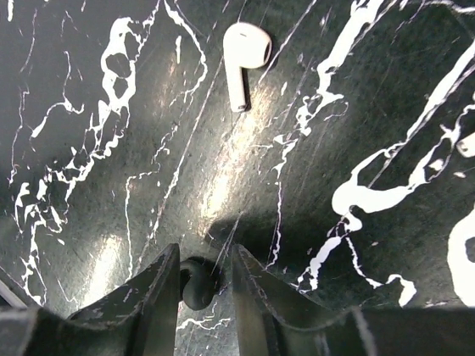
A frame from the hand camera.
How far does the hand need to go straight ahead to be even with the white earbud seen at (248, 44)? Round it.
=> approx. 4 cm
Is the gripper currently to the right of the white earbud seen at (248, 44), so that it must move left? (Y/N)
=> N
